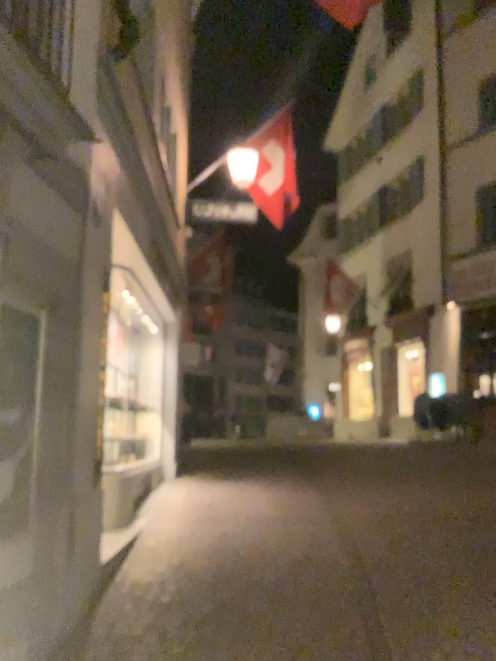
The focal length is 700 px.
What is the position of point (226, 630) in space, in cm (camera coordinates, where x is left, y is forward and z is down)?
(12, 395, 170)

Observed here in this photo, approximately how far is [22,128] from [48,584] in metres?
2.23

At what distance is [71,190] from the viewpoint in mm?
3832

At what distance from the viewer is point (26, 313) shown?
3.25 metres

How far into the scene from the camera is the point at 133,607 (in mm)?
4280

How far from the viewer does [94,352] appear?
4301mm

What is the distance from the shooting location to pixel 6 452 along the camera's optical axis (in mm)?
3111

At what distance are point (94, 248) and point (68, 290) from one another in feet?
1.58

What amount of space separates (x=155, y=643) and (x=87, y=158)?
269cm

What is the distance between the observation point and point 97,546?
4.42 meters

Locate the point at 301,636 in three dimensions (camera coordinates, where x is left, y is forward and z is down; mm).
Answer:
(-298, 3905, 1721)

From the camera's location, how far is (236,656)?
3626 mm

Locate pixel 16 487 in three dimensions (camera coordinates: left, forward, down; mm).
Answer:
(1055, 3221, 718)

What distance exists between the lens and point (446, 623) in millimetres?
4082

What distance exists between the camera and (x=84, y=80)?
12.7 ft
